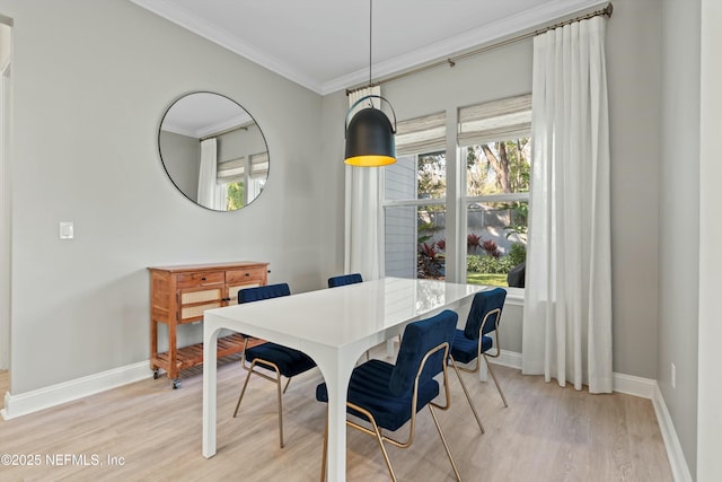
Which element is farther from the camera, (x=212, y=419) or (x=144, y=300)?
(x=144, y=300)

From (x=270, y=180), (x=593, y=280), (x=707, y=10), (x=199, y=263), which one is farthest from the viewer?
(x=270, y=180)

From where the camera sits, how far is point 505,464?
1.71m

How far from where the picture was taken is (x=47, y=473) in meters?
1.63

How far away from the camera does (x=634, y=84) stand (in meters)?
2.45

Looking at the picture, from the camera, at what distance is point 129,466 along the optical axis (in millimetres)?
1688

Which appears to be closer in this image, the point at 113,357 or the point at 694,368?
the point at 694,368

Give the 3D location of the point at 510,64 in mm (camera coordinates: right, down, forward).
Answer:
(1269, -1494, 2973)

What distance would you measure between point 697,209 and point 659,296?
1193 millimetres

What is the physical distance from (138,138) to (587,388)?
12.6 ft

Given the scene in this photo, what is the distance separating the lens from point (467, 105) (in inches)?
126

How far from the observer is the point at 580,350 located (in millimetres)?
2559

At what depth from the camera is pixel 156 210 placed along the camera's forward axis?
2771 mm

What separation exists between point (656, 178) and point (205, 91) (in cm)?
355

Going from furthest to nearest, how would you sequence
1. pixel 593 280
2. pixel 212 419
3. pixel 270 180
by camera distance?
pixel 270 180
pixel 593 280
pixel 212 419

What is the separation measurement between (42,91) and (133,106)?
0.52 m

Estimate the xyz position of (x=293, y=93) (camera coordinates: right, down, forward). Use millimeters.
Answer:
(-749, -1648, 3906)

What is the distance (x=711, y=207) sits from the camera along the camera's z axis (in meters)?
1.19

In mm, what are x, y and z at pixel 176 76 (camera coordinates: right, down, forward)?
(-1519, -1357, 2885)

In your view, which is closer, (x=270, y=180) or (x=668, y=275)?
(x=668, y=275)

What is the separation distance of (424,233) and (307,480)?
2.56m

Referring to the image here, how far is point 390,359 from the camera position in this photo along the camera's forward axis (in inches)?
125

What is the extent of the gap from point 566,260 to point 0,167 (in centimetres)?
448
